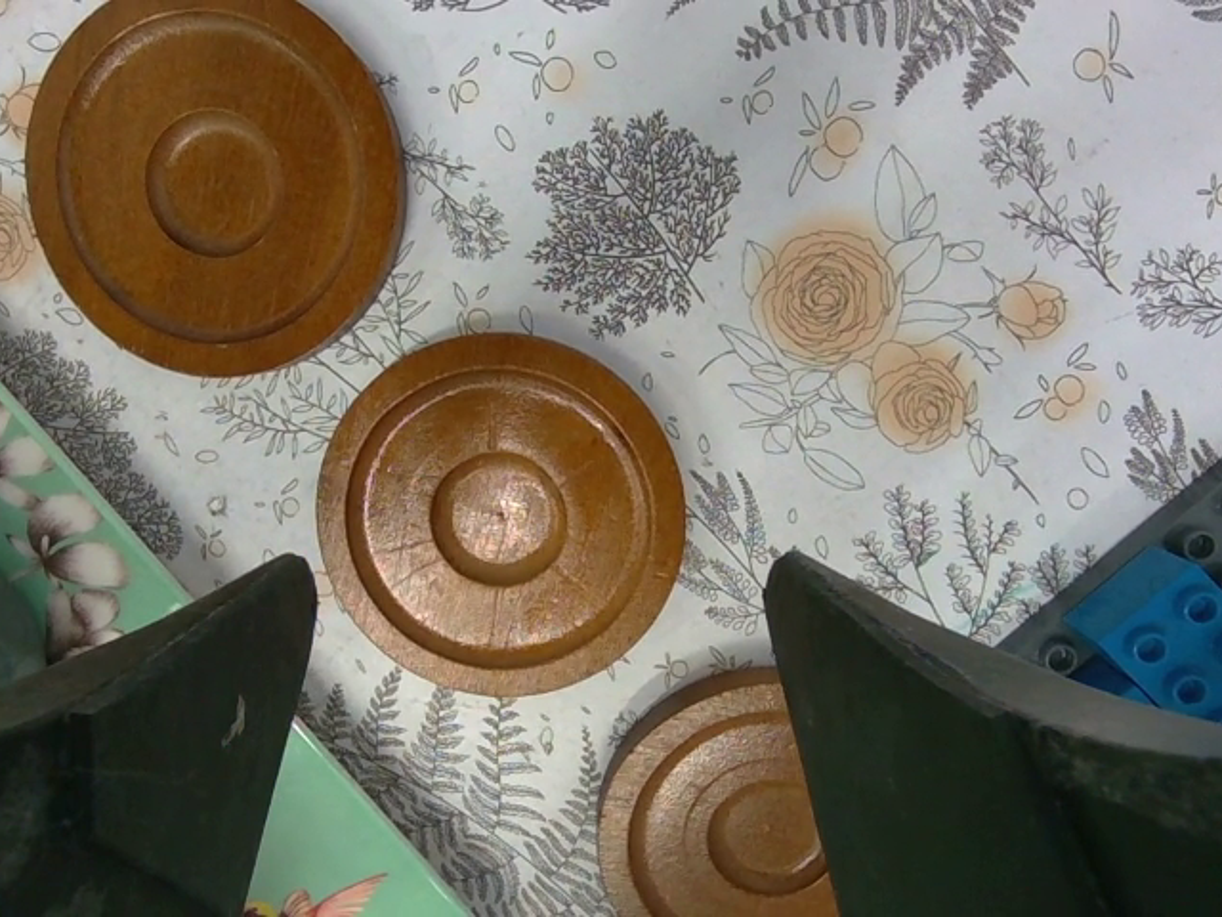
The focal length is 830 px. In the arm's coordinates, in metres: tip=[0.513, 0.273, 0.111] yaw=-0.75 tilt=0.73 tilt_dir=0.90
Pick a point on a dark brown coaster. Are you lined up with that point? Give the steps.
Dark brown coaster: pixel (499, 488)
Where the gripper would land if it went straight down: (566, 482)
Gap right in the image ~ -0.021 m
Gap up in the image ~ -0.003 m
Image right, in the arm's axes = (cos(yaw), sin(yaw)) = (cos(-0.75), sin(-0.75)) = (0.732, -0.682)
Image up, in the arm's axes = (-sin(yaw), cos(yaw)) = (0.682, 0.732)
Move = gap right * image right + gap up * image up = -0.021 * (0.732, -0.682) + (-0.003) * (0.682, 0.732) = (-0.017, 0.012) m
Target = tip + move = (0.513, 0.273) + (-0.017, 0.012) = (0.496, 0.285) m
Distance to move = sqrt((-0.017)**2 + 0.012**2) = 0.021 m
Lined up (within 0.02 m)? 0.021 >= 0.02, so no
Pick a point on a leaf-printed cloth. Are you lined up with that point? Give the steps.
Leaf-printed cloth: pixel (949, 277)
Where the gripper would land if it went straight down: (566, 482)
Gap right in the image ~ 0.108 m
Gap up in the image ~ 0.058 m
Image right, in the arm's axes = (cos(yaw), sin(yaw)) = (cos(-0.75), sin(-0.75)) = (0.732, -0.682)
Image up, in the arm's axes = (-sin(yaw), cos(yaw)) = (0.682, 0.732)
Move = gap right * image right + gap up * image up = 0.108 * (0.732, -0.682) + 0.058 * (0.682, 0.732) = (0.119, -0.031) m
Target = tip + move = (0.513, 0.273) + (0.119, -0.031) = (0.632, 0.242) m
Distance to move = sqrt(0.119**2 + (-0.031)**2) = 0.123 m
Lined up (within 0.02 m)? 0.123 >= 0.02, so no
